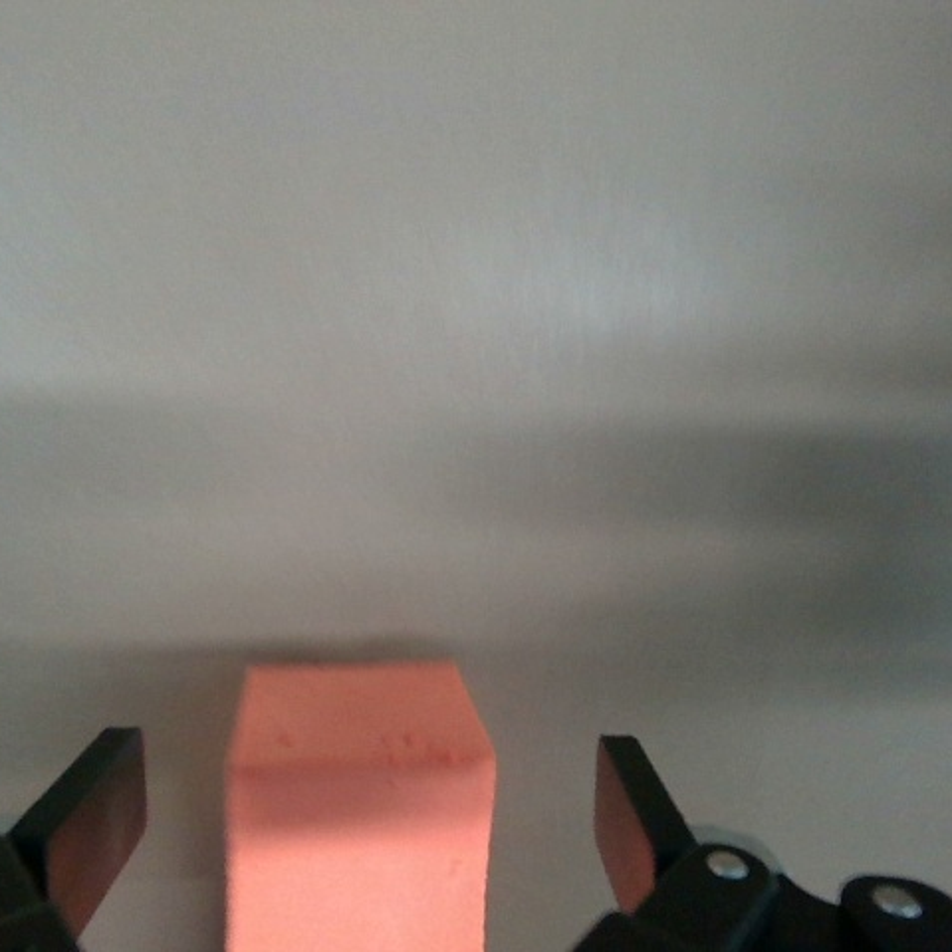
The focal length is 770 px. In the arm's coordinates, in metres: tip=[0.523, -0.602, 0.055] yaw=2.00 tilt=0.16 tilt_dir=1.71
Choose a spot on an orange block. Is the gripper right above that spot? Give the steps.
Orange block: pixel (359, 772)
Where the gripper would land: (372, 774)
Gap right in the image: about -0.003 m
Gap up in the image: about 0.001 m
Image right, in the arm's axes = (cos(yaw), sin(yaw)) = (cos(2.00), sin(2.00)) = (-0.416, 0.909)
Image up, in the arm's axes = (-sin(yaw), cos(yaw)) = (-0.909, -0.416)
Move = gap right * image right + gap up * image up = -0.003 * (-0.416, 0.909) + 0.001 * (-0.909, -0.416) = (0.000, -0.003) m
Goal = tip + move = (0.523, -0.602) + (0.000, -0.003) = (0.523, -0.605) m
Length of the move = sqrt(0.000^2 + (-0.003)^2) = 0.003 m
Lined up (within 0.02 m)? 0.003 < 0.02, so yes
